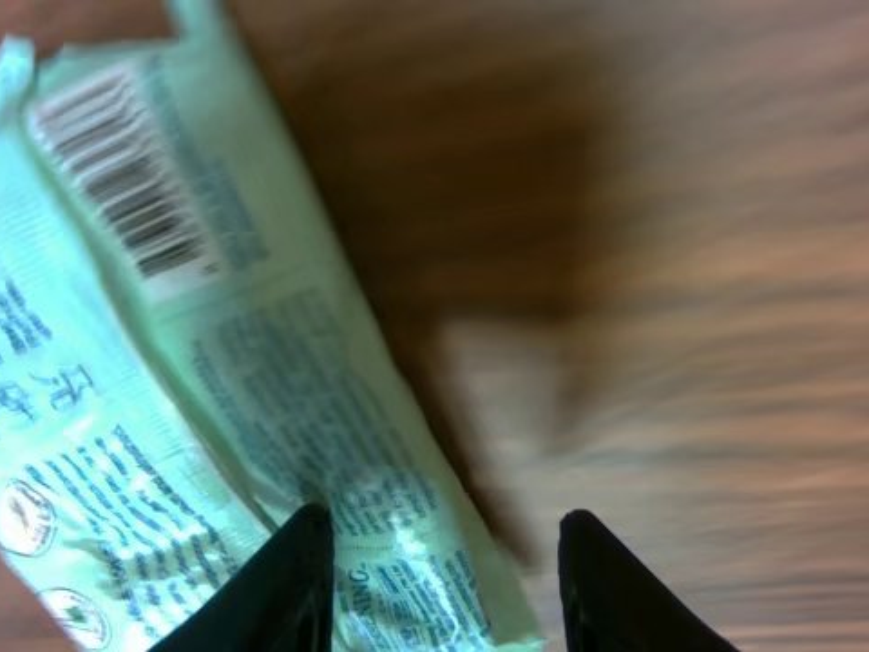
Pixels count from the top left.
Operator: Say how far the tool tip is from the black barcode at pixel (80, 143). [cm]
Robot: 7.8 cm
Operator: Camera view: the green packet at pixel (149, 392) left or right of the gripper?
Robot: left
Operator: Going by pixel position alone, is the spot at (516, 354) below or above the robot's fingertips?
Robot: above
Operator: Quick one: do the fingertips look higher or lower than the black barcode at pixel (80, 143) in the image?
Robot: lower
